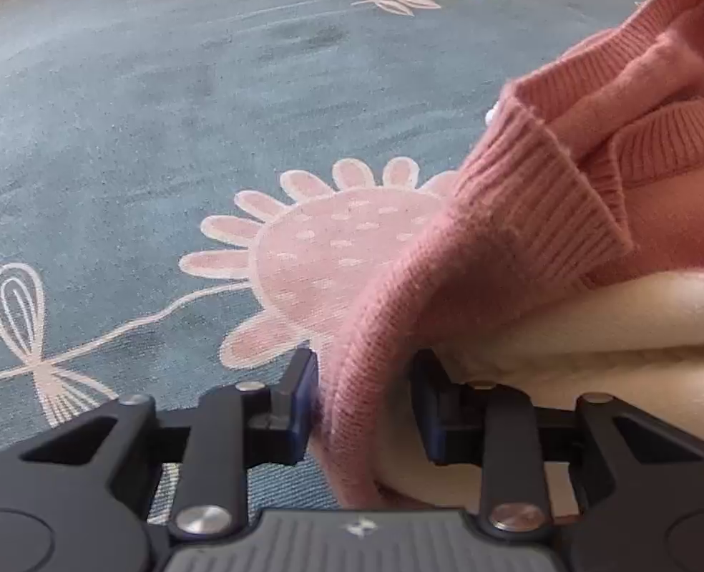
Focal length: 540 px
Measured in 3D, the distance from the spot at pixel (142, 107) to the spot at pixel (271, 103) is 8.2 cm.
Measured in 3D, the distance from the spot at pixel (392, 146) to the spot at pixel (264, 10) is 20.9 cm.
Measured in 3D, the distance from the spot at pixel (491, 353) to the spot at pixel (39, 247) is 20.7 cm.
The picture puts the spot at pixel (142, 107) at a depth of 29.7 cm.
